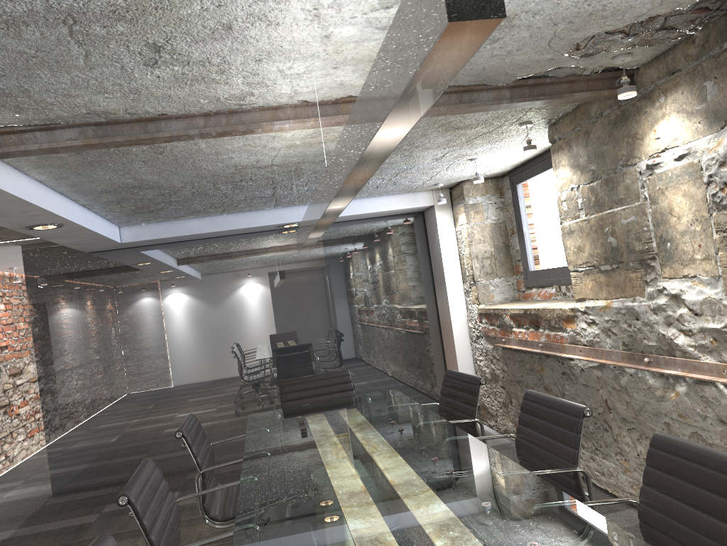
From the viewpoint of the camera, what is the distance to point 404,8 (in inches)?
35.6

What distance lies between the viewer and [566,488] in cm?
220

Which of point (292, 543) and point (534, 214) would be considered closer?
point (292, 543)

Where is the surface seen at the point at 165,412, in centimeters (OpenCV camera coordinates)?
(-175, 123, 555)

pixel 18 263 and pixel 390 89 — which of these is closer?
pixel 390 89

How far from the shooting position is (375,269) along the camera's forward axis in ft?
19.3

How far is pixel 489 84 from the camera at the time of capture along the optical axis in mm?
2774

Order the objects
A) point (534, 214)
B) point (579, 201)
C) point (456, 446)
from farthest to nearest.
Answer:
point (534, 214) > point (579, 201) > point (456, 446)

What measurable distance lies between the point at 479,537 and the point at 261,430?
6.17ft

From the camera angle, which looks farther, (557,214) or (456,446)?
(557,214)

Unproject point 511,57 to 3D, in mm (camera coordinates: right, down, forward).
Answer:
(576, -835, 2448)

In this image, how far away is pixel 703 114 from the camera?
2456mm

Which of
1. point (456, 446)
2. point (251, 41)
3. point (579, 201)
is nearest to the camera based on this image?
point (251, 41)

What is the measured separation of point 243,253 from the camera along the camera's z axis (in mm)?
5737

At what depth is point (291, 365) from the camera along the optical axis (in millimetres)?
5749

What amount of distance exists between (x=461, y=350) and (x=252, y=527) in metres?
3.97

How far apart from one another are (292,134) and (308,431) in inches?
56.9

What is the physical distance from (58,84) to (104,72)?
179 mm

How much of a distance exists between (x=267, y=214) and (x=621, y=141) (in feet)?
10.3

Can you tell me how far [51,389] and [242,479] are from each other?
382cm

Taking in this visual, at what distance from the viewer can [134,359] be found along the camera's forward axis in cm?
554

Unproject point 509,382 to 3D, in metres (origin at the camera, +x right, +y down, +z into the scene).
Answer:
(1.11, 0.84, 4.80)

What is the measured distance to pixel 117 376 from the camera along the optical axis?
5.51m
